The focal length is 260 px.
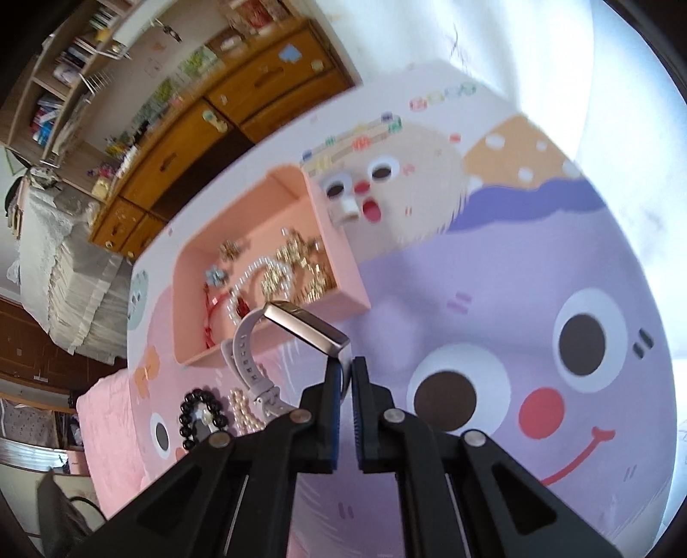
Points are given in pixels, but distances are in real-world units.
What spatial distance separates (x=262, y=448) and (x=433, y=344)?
12.6cm

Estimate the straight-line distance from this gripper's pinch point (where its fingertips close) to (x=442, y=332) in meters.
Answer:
0.07

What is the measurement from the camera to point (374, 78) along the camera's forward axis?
312mm

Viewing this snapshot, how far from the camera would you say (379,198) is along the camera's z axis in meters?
0.20

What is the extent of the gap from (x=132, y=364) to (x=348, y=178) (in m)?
0.45

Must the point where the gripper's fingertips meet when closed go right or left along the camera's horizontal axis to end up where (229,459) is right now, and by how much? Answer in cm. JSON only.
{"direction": "left", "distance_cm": 3.3}

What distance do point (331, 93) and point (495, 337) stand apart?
30.08 inches

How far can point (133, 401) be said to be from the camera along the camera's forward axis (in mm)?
313

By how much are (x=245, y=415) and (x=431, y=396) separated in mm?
156

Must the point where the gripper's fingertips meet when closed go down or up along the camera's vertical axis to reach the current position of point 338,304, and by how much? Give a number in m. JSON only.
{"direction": "up", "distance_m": 0.031}

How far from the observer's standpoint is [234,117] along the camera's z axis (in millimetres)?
578

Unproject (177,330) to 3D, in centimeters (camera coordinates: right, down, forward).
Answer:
(-15.9, 3.3, 21.3)

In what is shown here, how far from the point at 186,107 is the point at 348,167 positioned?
0.65 meters

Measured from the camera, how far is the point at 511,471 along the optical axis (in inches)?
1.84

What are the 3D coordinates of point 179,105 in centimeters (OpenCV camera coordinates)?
(-49.1, -56.6, 51.0)

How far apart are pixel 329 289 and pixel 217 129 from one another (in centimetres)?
72.6

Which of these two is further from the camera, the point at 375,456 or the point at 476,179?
the point at 476,179

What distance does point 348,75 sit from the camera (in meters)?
0.54

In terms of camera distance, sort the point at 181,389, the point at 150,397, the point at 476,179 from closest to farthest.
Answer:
1. the point at 476,179
2. the point at 181,389
3. the point at 150,397

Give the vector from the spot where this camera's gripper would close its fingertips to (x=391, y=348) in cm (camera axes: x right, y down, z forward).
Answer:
(3.0, -0.2, 4.0)

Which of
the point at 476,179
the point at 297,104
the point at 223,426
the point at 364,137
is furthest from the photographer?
the point at 297,104

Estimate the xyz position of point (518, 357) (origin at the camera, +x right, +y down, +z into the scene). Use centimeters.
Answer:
(10.7, 3.8, 13.3)

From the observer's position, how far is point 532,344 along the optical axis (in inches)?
5.14

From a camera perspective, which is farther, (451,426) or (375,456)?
(451,426)

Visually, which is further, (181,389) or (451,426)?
(181,389)

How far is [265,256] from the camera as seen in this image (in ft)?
0.78

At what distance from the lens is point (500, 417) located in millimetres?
128
